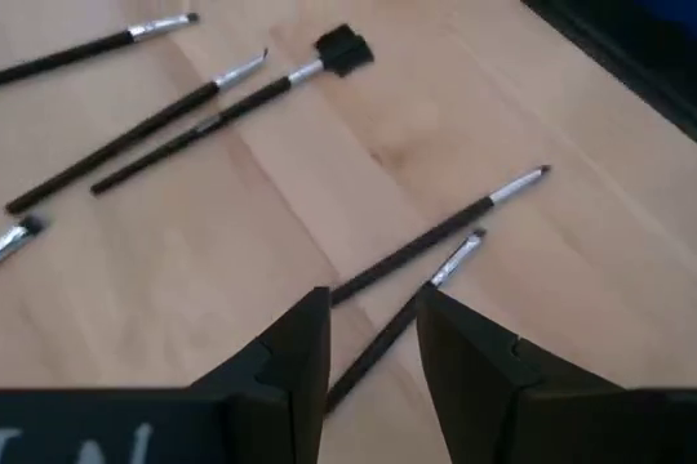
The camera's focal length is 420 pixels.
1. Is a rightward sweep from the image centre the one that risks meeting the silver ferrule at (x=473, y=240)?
yes
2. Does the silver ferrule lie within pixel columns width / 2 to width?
yes
